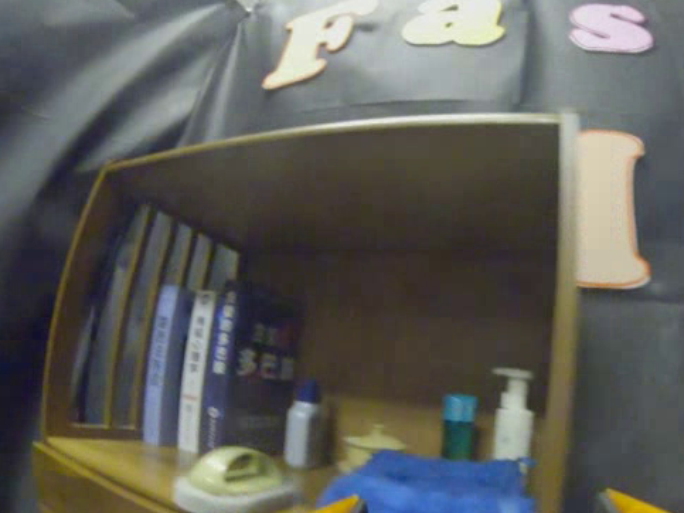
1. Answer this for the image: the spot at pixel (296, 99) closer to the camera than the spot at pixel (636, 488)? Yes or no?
No
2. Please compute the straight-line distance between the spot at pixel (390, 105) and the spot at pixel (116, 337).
26.4 inches
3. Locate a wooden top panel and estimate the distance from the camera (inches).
(361, 172), 18.7 inches
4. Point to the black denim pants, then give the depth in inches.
No black denim pants visible
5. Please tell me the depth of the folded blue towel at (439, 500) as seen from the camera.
11.8 inches
